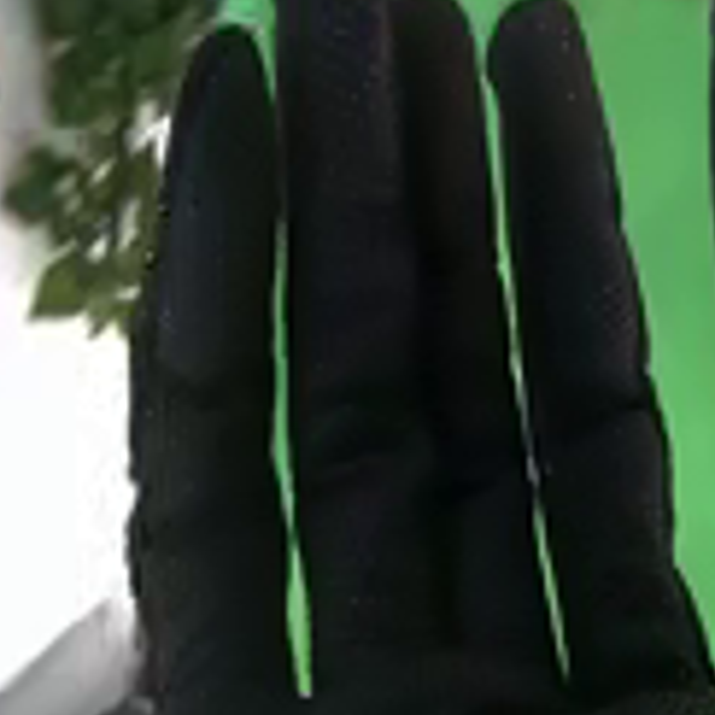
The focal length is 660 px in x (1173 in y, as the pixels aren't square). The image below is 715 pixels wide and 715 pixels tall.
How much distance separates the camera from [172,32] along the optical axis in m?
2.799

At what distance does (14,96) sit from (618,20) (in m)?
2.501

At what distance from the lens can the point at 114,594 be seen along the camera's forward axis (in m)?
3.726

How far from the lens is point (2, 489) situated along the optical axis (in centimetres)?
303.9

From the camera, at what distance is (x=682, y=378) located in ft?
3.459

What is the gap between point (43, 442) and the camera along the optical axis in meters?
3.193

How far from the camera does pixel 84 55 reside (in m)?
2.791

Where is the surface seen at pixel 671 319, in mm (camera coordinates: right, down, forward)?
(530, -35, 1055)

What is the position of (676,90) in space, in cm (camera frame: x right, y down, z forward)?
(52.6, -24.7, 101.8)

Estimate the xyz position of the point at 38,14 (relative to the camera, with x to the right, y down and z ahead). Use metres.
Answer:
(-1.256, -0.774, 2.819)

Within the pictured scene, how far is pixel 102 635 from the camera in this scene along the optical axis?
3680mm

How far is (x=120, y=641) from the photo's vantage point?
3801mm

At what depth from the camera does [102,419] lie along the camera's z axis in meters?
3.507
